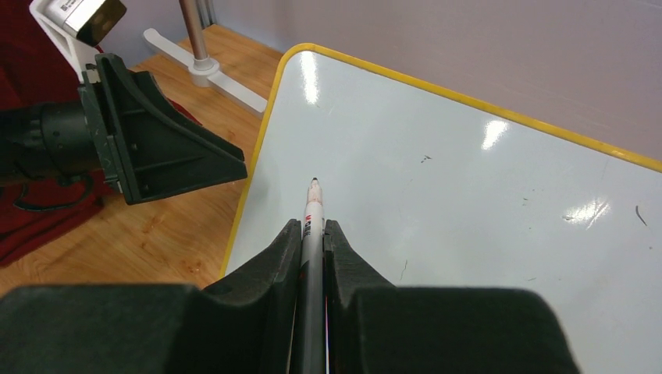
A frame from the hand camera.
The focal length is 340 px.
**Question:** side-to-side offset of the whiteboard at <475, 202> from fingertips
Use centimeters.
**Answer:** right: 11.1 cm

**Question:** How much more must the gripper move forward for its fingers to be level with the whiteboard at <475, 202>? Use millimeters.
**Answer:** roughly 64 mm

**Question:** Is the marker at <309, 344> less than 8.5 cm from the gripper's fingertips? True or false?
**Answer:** true

